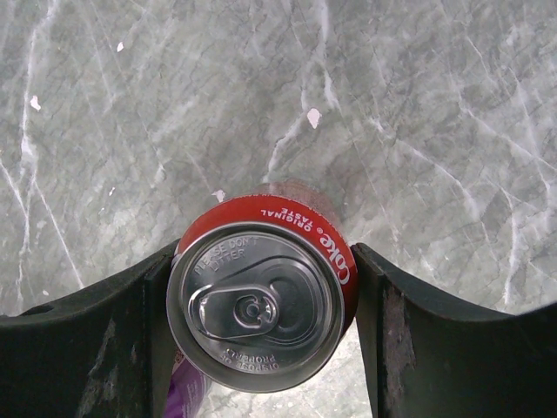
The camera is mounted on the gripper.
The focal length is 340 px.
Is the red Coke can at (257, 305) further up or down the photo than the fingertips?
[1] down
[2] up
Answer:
1
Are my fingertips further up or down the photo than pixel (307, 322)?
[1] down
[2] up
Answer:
2
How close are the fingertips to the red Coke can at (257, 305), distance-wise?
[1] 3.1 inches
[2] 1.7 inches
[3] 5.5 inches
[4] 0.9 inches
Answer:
2
